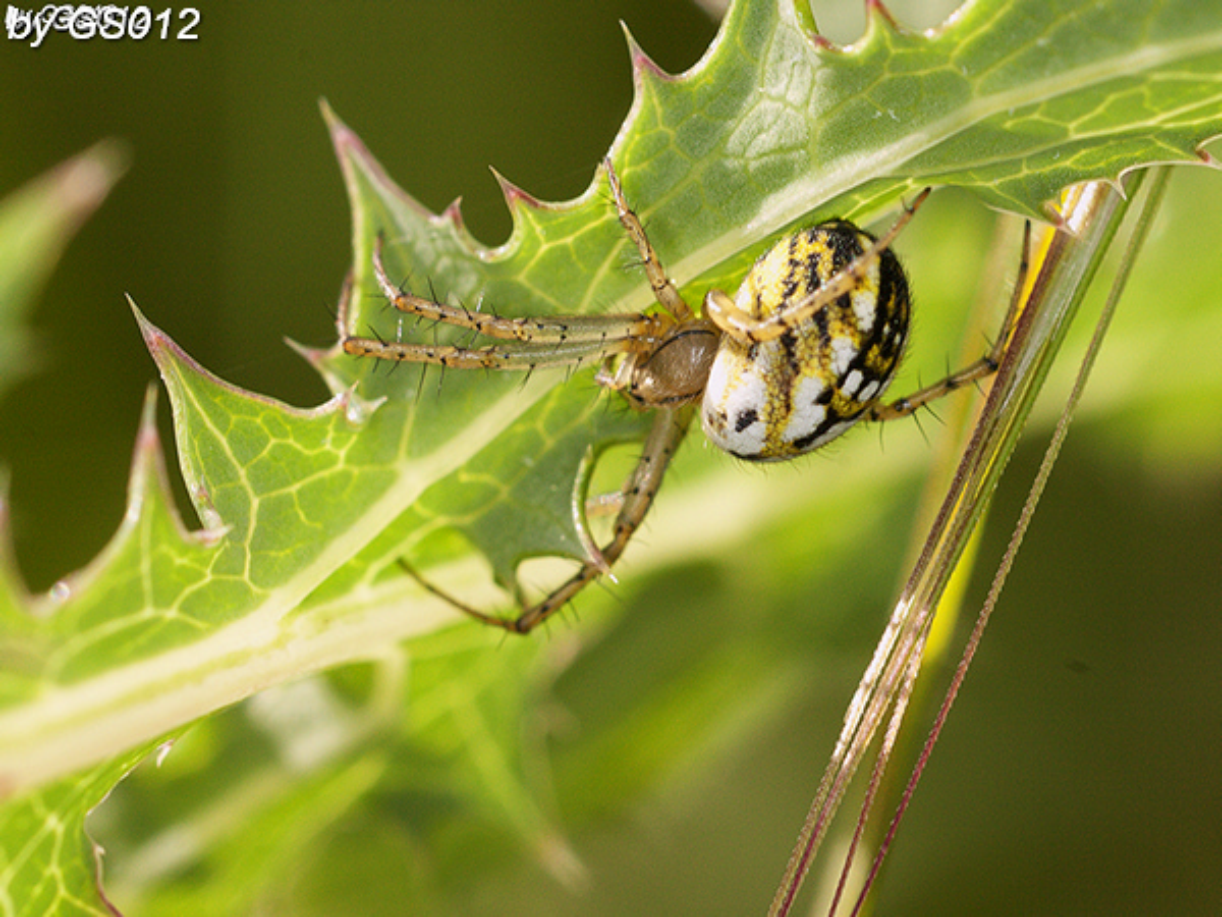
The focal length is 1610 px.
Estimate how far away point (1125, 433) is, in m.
0.048
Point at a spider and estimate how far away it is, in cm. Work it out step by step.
Pixel: (709, 361)
Edges: (355, 355), (1009, 318)
Span in the image = sqrt((1009 - 355)^2 + (355 - 318)^2) = 655 px
Physical span ≈ 1.4 cm
Distance = focal length * physical span / span in the image = 1610 * 1.4 / 655 = 3.4 cm
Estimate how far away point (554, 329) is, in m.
0.035
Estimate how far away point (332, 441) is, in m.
0.033
